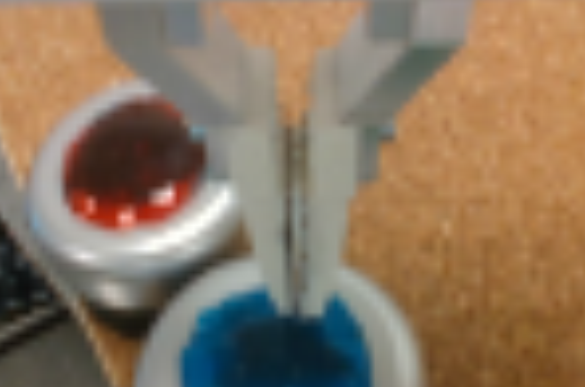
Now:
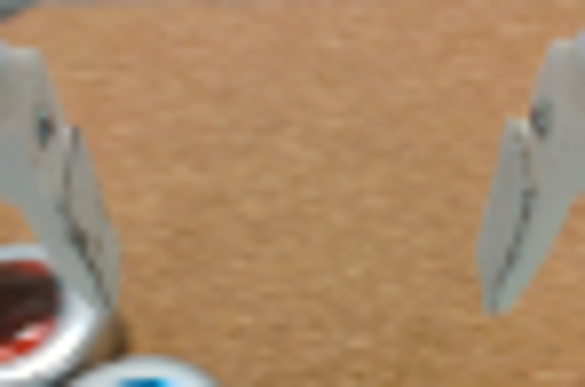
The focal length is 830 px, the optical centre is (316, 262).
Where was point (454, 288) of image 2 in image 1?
out of view
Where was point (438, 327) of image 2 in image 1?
out of view
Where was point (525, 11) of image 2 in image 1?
out of view
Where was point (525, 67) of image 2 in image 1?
out of view
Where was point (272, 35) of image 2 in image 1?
out of view
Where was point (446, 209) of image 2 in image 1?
out of view
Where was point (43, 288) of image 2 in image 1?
[186, 140]
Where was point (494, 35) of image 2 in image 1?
out of view
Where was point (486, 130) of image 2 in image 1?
out of view
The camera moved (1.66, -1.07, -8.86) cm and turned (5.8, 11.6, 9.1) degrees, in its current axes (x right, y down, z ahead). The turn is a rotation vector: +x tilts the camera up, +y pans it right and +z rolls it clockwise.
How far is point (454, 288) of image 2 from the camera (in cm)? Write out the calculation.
Same point in image 1: out of view, so can't triangulate
Depth by eye: about 33.9 cm
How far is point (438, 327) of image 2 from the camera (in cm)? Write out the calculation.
Same point in image 1: out of view, so can't triangulate
Depth by eye: about 32.8 cm
